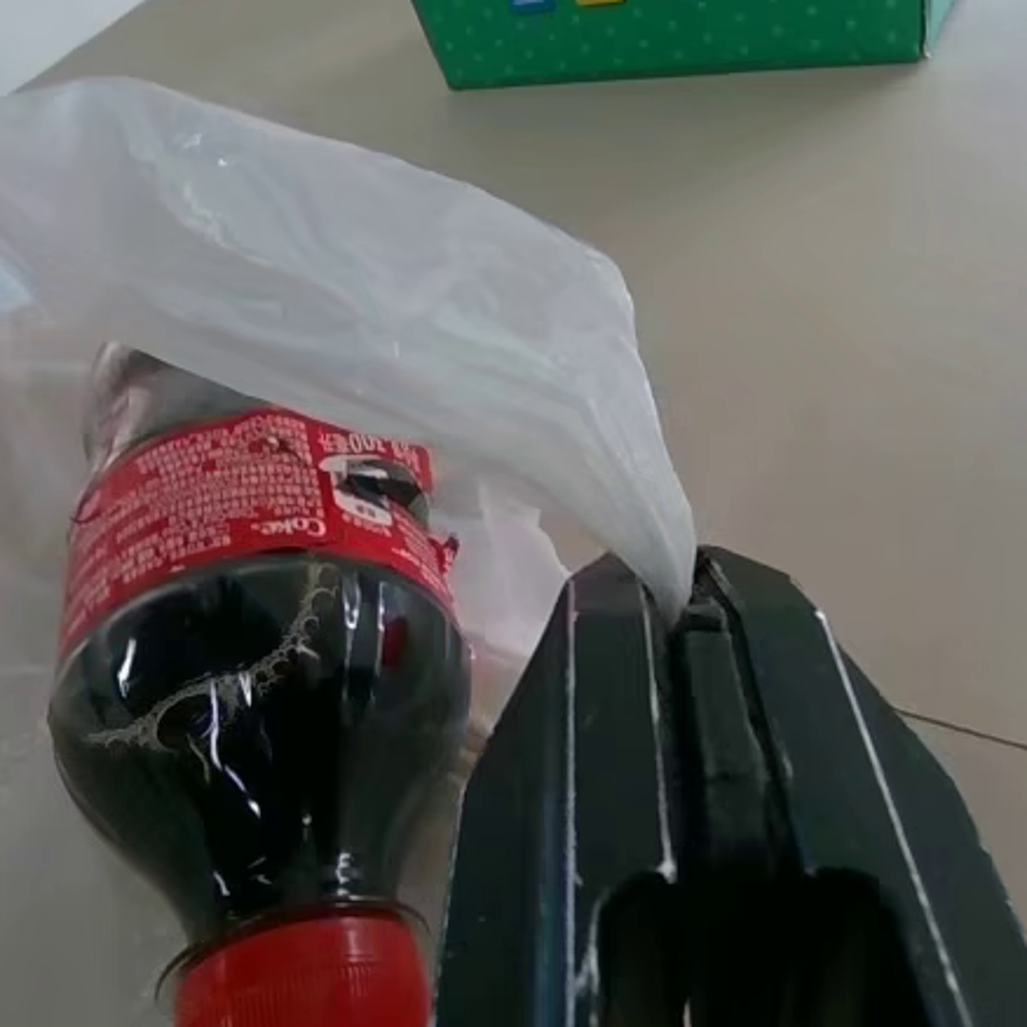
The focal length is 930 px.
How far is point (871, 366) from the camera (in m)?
0.20
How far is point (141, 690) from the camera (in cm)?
11.5
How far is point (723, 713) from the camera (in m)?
0.06
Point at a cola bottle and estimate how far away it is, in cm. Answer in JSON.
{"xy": [254, 653], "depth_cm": 11.6}
